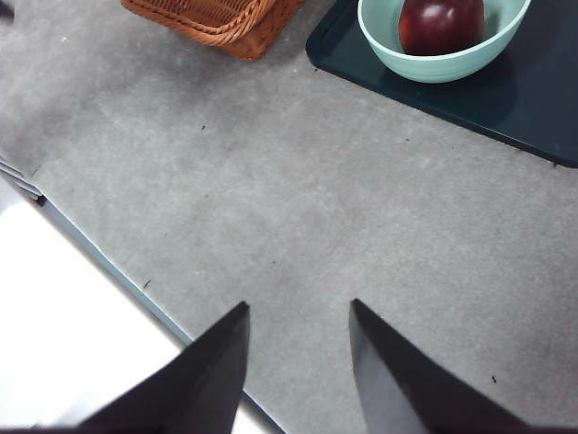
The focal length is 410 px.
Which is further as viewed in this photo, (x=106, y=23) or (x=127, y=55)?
(x=106, y=23)

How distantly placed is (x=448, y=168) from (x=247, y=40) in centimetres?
21.5

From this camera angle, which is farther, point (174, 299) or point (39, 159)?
point (39, 159)

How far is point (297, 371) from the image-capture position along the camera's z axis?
0.952ft

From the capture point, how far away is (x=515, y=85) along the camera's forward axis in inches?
12.25

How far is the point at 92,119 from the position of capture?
0.474 metres

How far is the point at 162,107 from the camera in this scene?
1.451 feet

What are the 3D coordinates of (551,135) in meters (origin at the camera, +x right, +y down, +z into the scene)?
(0.183, -0.057, 0.287)

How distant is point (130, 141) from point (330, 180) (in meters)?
0.230

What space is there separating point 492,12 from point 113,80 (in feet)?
1.309

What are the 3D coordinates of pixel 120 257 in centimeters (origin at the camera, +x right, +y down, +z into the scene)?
(-15.3, 3.7, 38.3)

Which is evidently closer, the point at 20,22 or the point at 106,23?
the point at 106,23

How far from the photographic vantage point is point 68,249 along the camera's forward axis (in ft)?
1.353

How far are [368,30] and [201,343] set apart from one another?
0.288m

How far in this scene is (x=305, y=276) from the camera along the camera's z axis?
314 millimetres

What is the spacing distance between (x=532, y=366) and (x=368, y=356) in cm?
20.2

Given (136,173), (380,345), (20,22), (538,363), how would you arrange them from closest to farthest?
(380,345) < (538,363) < (136,173) < (20,22)

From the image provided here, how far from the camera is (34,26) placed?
60.1 cm

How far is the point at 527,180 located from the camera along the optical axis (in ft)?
0.934

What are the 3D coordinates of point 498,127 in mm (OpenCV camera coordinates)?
(154, -66, 303)

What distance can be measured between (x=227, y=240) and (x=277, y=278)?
58 millimetres

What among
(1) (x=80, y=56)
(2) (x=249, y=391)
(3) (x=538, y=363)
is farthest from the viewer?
(1) (x=80, y=56)

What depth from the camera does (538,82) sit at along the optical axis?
306 millimetres
